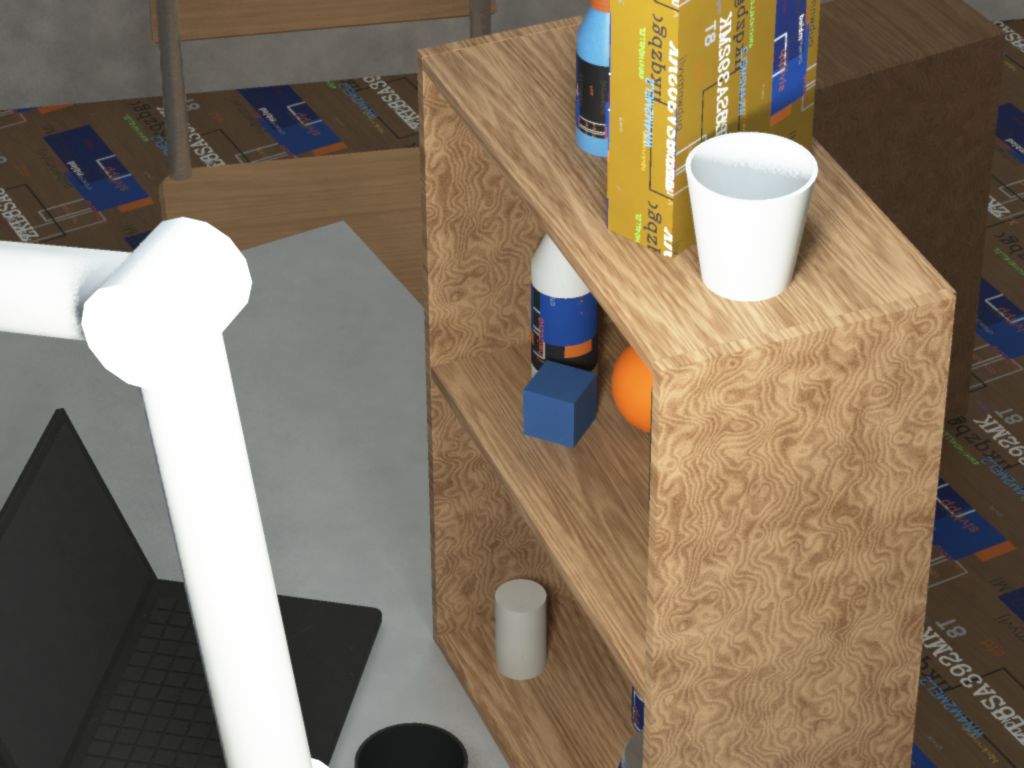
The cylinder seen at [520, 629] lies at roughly 2.61 m from the camera.
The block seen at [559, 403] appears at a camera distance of 2.41 m.
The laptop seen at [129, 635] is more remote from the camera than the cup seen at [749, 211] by 0.67 m.
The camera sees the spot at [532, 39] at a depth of 2.37 m.
